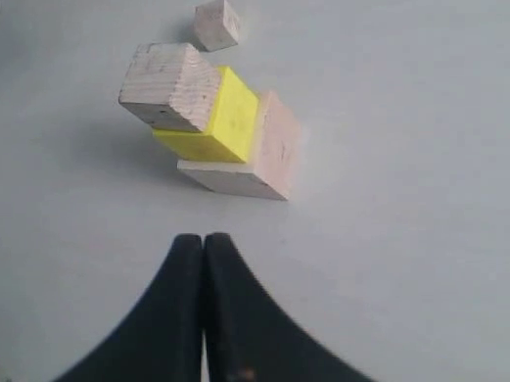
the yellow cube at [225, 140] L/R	Right.
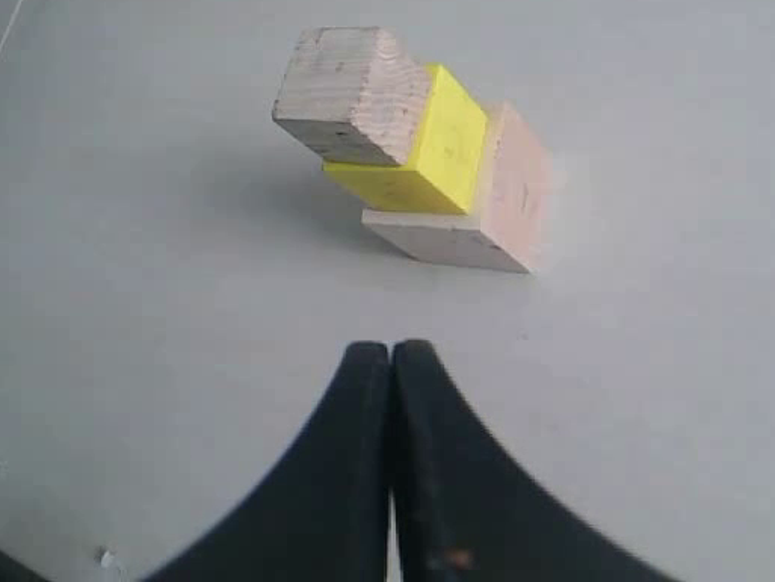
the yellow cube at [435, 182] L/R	Right.
